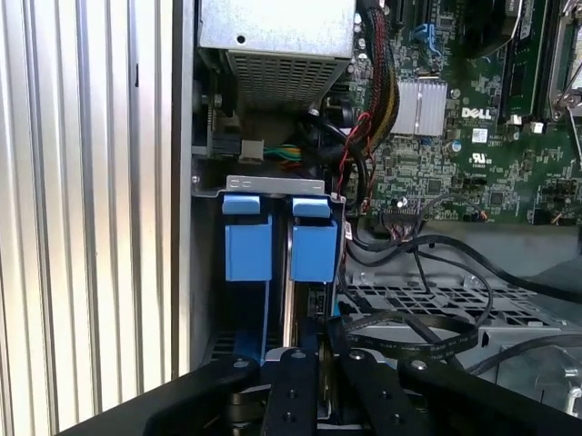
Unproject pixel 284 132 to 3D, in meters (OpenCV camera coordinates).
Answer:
(-0.005, -0.074, 0.292)

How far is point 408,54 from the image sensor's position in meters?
0.287

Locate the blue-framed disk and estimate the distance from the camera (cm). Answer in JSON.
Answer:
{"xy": [314, 253], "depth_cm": 16.7}

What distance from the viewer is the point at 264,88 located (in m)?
0.207

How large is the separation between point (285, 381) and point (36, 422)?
1.203 feet

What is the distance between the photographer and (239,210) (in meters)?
0.159

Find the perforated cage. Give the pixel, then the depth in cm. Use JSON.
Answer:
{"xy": [427, 294], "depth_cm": 30.4}

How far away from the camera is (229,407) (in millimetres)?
93

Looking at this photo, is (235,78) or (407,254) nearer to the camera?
(235,78)

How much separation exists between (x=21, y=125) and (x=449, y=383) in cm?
35.7

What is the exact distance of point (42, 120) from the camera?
0.298 metres

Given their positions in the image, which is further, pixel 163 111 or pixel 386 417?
pixel 163 111

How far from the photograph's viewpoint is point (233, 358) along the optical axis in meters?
0.102

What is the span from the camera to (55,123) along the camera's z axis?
0.301m

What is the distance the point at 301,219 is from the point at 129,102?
0.226 m

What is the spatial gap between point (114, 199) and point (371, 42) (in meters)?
0.244

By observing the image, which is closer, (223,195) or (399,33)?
(223,195)

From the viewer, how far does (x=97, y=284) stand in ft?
1.059

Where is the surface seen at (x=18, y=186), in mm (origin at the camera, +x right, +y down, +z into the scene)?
(-230, -31, 302)
